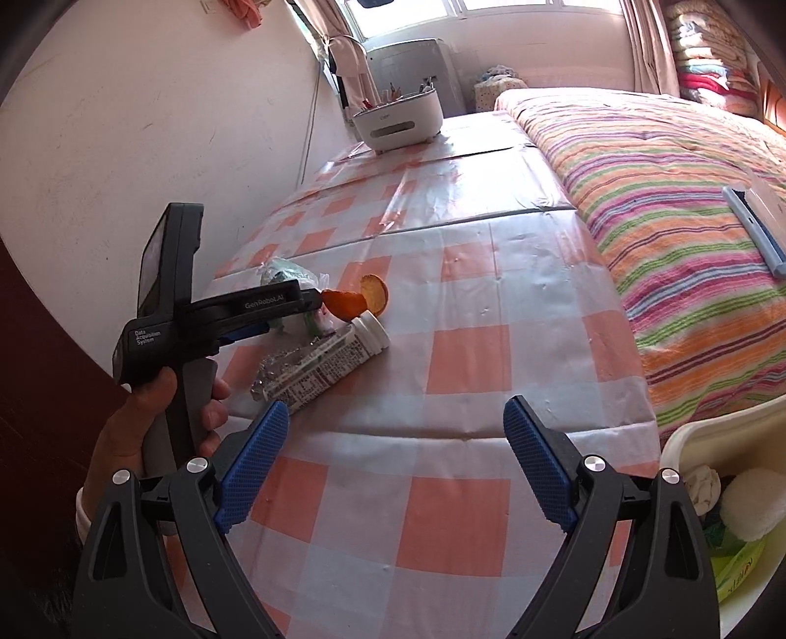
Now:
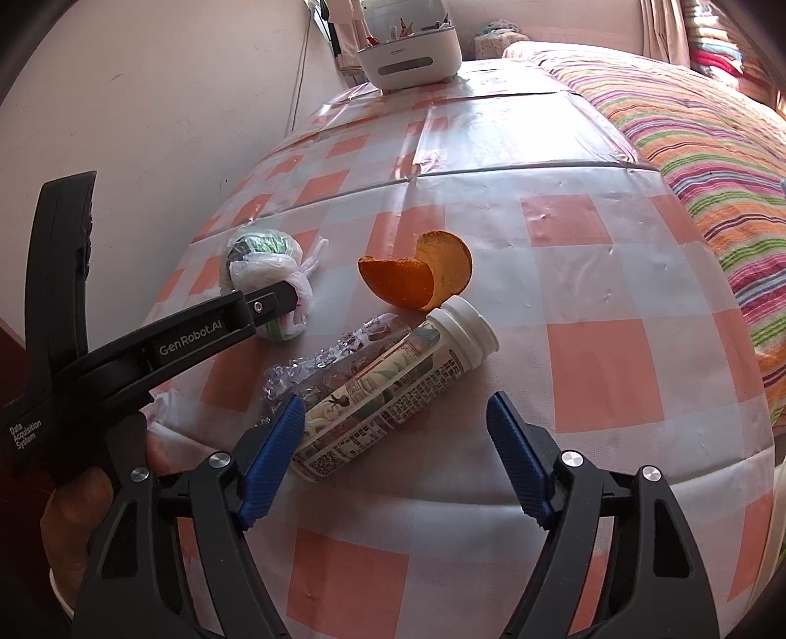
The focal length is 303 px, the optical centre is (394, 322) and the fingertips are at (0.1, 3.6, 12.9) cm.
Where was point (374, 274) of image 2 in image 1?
[328, 299]
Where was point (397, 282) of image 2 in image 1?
[341, 305]
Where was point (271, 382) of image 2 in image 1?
[265, 361]
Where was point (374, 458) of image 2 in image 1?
[318, 407]
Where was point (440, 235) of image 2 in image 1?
[373, 278]
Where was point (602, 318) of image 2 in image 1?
[476, 325]
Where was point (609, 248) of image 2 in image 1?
[499, 278]
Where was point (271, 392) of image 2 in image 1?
[264, 366]
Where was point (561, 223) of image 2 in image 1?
[467, 263]
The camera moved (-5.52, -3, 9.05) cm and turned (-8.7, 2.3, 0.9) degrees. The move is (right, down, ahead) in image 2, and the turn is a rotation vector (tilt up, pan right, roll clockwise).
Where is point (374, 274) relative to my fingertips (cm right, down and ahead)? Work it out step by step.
Same point in image 1: (328, 299)
Lens distortion: small
Without the rotation = (328, 299) rotated by (8.7, -2.3, -0.9) degrees = (313, 253)
Disparity in x = 313 − 374 = -61 px
Pixels from centre = 313 − 394 = -81 px
Depth = (focal length × move right − pixels from centre × move ahead) / disparity = (303 × (-5.52) − (-81) × 9.05) / (-61) = (-1672.56 − (-733.05)) / (-61) = -939.51 / (-61) = 15.4 cm
Right of the camera = (x − centre x) × depth / focal length = (374 − 394) × 15.4 / 303 = -1.0 cm
Down from the camera = (y − centre y) × depth / focal length = (274 − 322) × 15.4 / 303 = -2.4 cm
Offset = (right, down, depth) − fingertips = (-1.0, -2.4, 15.4) − (0.1, 3.6, 12.9) = (-1.1, -6.0, 2.5) cm
Would closing now pinch that exact spot? no
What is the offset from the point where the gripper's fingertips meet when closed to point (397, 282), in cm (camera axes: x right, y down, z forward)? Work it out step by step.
Same point in image 1: (341, 305)
Lens distortion: small
Without the rotation = (341, 305) rotated by (8.7, -2.3, -0.9) degrees = (326, 259)
Disparity in x = 326 − 397 = -71 px
Pixels from centre = 326 − 394 = -68 px
Depth = (focal length × move right − pixels from centre × move ahead) / disparity = (303 × (-5.52) − (-68) × 9.05) / (-71) = (-1672.56 − (-615.4)) / (-71) = -1057.16 / (-71) = 14.9 cm
Right of the camera = (x − centre x) × depth / focal length = (397 − 394) × 14.9 / 303 = 0.1 cm
Down from the camera = (y − centre y) × depth / focal length = (282 − 322) × 14.9 / 303 = -2.0 cm
Offset = (right, down, depth) − fingertips = (0.1, -2.0, 14.9) − (0.1, 3.6, 12.9) = (0.0, -5.6, 2.0) cm
Would closing now pinch that exact spot? no
